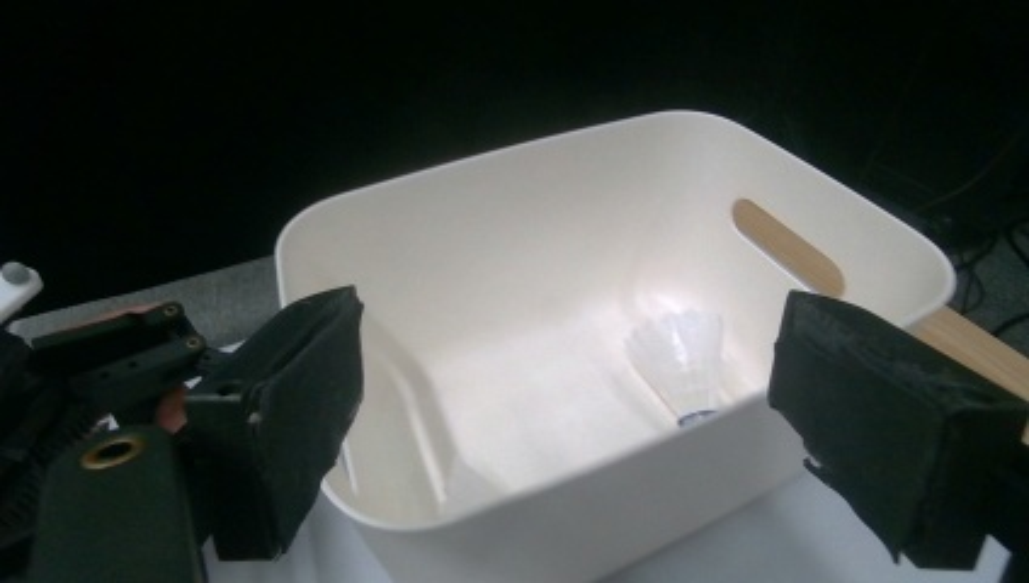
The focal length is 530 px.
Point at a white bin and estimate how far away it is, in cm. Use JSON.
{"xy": [520, 474], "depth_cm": 30.9}
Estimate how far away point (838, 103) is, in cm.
125.9
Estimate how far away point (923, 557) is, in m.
0.067
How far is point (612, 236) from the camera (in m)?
0.362
